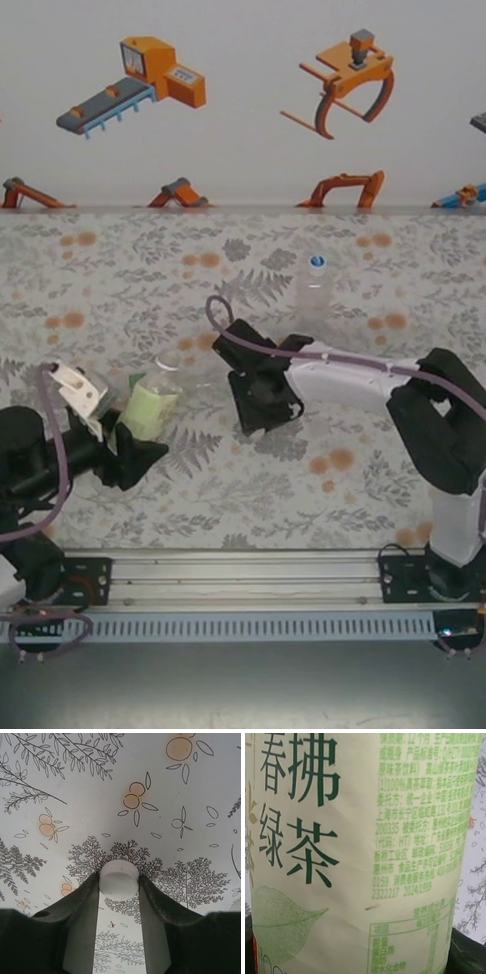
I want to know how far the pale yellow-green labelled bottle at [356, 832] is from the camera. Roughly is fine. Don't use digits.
seven centimetres
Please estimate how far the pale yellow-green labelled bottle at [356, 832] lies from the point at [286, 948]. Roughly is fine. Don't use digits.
three centimetres
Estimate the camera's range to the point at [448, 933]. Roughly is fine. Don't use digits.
nine centimetres
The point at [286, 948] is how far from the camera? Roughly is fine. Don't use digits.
eight centimetres
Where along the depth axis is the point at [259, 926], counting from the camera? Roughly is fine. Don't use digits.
nine centimetres
